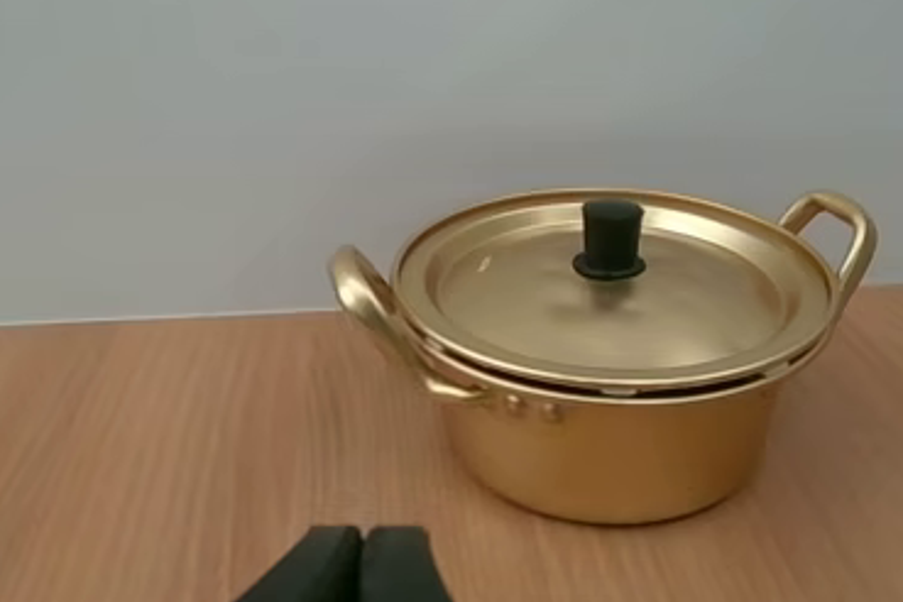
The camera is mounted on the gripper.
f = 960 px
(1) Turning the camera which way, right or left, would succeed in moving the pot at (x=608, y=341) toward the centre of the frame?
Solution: right
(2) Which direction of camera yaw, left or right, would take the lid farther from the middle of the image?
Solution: left
